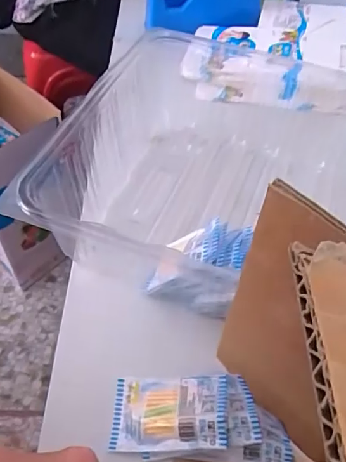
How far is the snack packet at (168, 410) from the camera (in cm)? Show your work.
Edges: (112, 422), (228, 418)
Physical span ≈ 10.4 cm
Span in the image = √((228 - 112)² + (422 - 418)²) = 116 px
Focal length ≈ 460 px
Distance from the camera = focal length × physical span / span in the image = 460 × 10.4 / 116 = 41.2 cm
